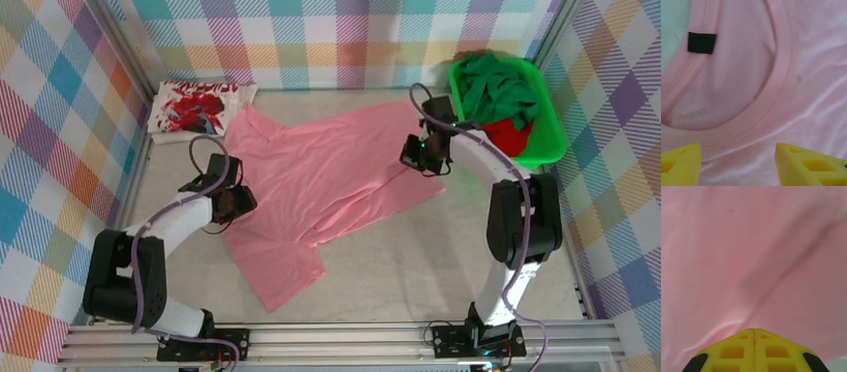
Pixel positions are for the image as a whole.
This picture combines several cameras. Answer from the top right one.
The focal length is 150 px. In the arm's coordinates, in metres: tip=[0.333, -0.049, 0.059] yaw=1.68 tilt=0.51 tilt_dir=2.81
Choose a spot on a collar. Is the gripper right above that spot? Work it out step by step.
Collar: pixel (785, 77)
Going straight down, the gripper lands at: (727, 134)
Gap right in the image ~ 0.054 m
Gap up in the image ~ 0.049 m
Image right, in the arm's axes = (cos(yaw), sin(yaw)) = (cos(1.68), sin(1.68)) = (-0.109, 0.994)
Image up, in the arm's axes = (-sin(yaw), cos(yaw)) = (-0.994, -0.109)
Move = gap right * image right + gap up * image up = 0.054 * (-0.109, 0.994) + 0.049 * (-0.994, -0.109) = (-0.055, 0.048) m
New position = tip + move = (0.333, -0.049) + (-0.055, 0.048) = (0.278, -0.001) m
Length of the move = sqrt((-0.055)**2 + 0.048**2) = 0.073 m
Lined up (within 0.02 m)? 0.073 >= 0.02, so no
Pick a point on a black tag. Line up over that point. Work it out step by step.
Black tag: pixel (702, 42)
Going straight down, the gripper lands at: (727, 134)
Gap right in the image ~ -0.022 m
Gap up in the image ~ 0.077 m
Image right, in the arm's axes = (cos(yaw), sin(yaw)) = (cos(1.68), sin(1.68)) = (-0.109, 0.994)
Image up, in the arm's axes = (-sin(yaw), cos(yaw)) = (-0.994, -0.109)
Move = gap right * image right + gap up * image up = -0.022 * (-0.109, 0.994) + 0.077 * (-0.994, -0.109) = (-0.074, -0.030) m
New position = tip + move = (0.333, -0.049) + (-0.074, -0.030) = (0.259, -0.079) m
Length of the move = sqrt((-0.074)**2 + (-0.030)**2) = 0.080 m
Lined up before the move (within 0.02 m)? 0.080 >= 0.02, so no
